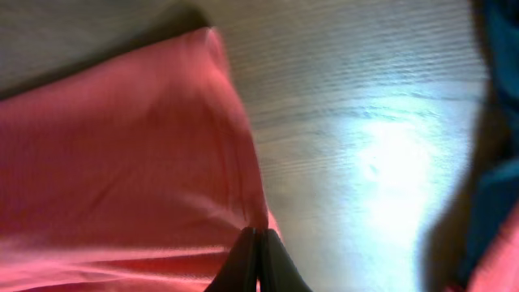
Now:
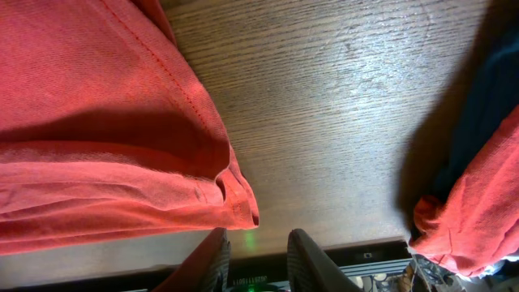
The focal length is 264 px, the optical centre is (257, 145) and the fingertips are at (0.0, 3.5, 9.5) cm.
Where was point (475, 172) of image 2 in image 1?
[489, 270]
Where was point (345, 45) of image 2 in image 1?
[371, 167]
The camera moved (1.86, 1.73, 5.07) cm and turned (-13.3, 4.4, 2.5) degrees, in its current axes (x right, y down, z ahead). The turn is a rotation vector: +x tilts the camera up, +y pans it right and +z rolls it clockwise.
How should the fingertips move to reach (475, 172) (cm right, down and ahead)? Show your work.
Same point in image 1: (489, 270)
Lens distortion: small
Without the rotation = (489, 270) rotated by (13.3, -4.4, -2.5) degrees = (444, 188)
Parallax in x = 444 - 475 = -31 px
Pixels from centre = 444 - 257 = 187 px
Depth = (focal length * move right - pixels from centre * move ahead) / parallax = (264 * 1.86 - 187 * 5.07) / (-31) = (491.04 - 948.09) / (-31) = -457.05 / (-31) = 14.7 cm
Right of the camera: about 12.3 cm
Down from the camera: about 1.5 cm
From the fingertips = (right, down, depth) - fingertips = (12.3, 1.5, 14.7) - (0.0, 3.5, 9.5) = (12.3, -2.0, 5.2) cm
If I closed now, would that point be between the fingertips? no
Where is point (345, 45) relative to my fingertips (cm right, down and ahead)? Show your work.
Same point in image 1: (371, 167)
Lens distortion: small
Without the rotation = (371, 167) rotated by (13.3, -4.4, -2.5) degrees = (348, 101)
Parallax in y = 101 - 45 = 56 px
Pixels from centre = 101 - 145 = -44 px
Depth = (focal length * move down - pixels from centre * move ahead) / parallax = (264 * 1.73 - (-44) * 5.07) / 56 = (456.72 - (-223.08)) / 56 = 679.8 / 56 = 12.1 cm
Right of the camera = (x - centre x) * depth / focal length = (345 - 257) * 12.1 / 264 = 4.0 cm
Down from the camera = (y - centre y) * depth / focal length = (45 - 145) * 12.1 / 264 = -4.6 cm
From the fingertips = (right, down, depth) - fingertips = (4.0, -4.6, 12.1) - (0.0, 3.5, 9.5) = (4.0, -8.1, 2.6) cm
If I closed now, would that point be between the fingertips? no
